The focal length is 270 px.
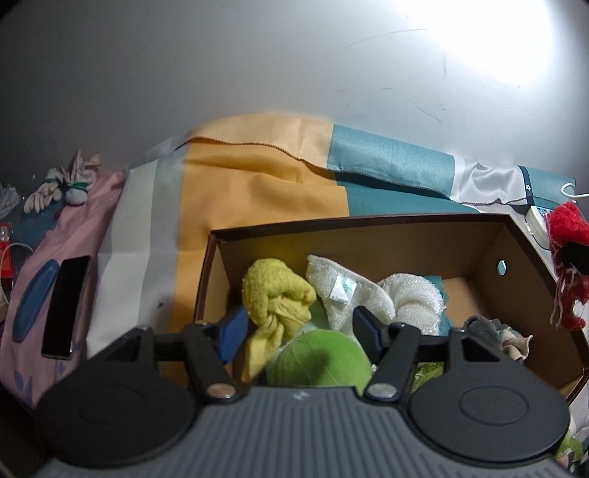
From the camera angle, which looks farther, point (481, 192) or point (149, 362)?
point (481, 192)

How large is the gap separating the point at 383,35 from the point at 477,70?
7.25 inches

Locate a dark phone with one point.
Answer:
[66,305]

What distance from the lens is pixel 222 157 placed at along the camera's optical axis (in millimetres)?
353

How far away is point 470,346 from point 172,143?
18.15 inches

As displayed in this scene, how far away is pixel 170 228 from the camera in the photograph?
0.328 meters

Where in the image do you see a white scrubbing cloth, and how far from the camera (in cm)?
(349, 291), 25.3 cm

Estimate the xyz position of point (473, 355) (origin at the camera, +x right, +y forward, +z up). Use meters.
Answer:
(0.059, 0.076, -0.038)

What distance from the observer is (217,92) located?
0.384 m

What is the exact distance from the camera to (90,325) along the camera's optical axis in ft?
0.685

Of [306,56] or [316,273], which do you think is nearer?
[316,273]

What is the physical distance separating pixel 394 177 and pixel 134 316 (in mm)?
411

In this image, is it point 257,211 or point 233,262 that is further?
point 257,211

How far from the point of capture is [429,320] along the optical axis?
0.655 ft

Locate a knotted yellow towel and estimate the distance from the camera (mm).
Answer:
[274, 294], 217 mm

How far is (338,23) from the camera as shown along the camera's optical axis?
0.307m

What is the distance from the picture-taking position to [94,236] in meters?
0.358

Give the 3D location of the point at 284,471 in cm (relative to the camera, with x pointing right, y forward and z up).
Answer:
(-0.4, 3.6, -4.1)

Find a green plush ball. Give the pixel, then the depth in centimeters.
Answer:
(320, 364), 16.9 centimeters

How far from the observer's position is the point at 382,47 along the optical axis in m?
0.331

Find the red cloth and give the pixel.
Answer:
[567,228]

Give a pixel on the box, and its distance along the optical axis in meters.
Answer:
(493, 243), 0.279 meters

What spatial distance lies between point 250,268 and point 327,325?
0.091m
